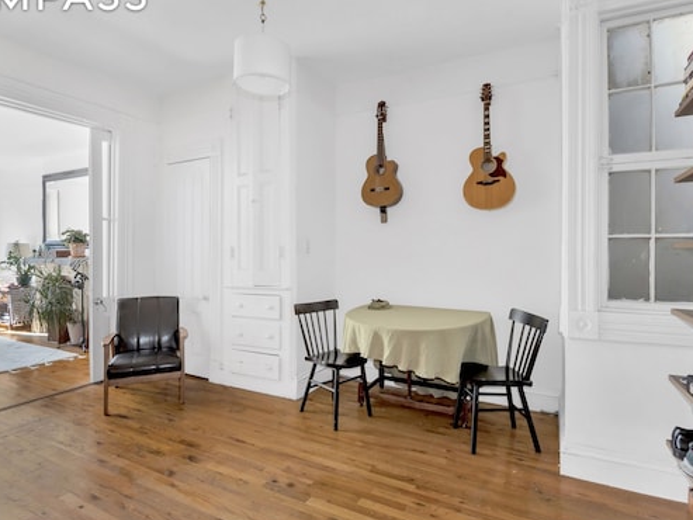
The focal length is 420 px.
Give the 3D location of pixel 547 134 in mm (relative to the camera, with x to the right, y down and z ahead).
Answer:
(1591, -995, 3329)

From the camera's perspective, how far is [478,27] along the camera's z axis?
3.13 metres

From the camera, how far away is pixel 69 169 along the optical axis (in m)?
6.69

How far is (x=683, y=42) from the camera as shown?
2.31 m

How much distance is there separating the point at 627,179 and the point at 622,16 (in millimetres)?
918

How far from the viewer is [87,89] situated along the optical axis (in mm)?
3846

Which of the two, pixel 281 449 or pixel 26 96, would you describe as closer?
pixel 281 449

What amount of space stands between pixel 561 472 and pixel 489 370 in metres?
0.71

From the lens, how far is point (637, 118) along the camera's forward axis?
2.40 m

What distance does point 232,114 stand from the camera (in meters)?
3.98

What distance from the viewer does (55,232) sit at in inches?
264

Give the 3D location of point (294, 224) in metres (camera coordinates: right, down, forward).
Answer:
(-0.46, -0.31, 3.69)

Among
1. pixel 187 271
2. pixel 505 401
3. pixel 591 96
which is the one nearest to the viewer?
pixel 591 96

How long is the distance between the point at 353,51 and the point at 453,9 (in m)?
0.92

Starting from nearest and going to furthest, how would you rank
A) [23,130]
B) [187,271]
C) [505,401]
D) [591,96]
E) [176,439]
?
[591,96]
[176,439]
[505,401]
[187,271]
[23,130]

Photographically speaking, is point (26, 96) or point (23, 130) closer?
point (26, 96)

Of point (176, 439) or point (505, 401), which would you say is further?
point (505, 401)

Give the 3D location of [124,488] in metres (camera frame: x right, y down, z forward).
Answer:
(-1.20, 1.24, 2.30)

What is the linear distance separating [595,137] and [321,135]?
2.35 metres

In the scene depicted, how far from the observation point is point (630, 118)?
7.93 feet

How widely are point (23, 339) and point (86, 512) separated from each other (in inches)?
199

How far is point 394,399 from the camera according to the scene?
3435 millimetres

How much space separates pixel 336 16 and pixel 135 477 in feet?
10.6
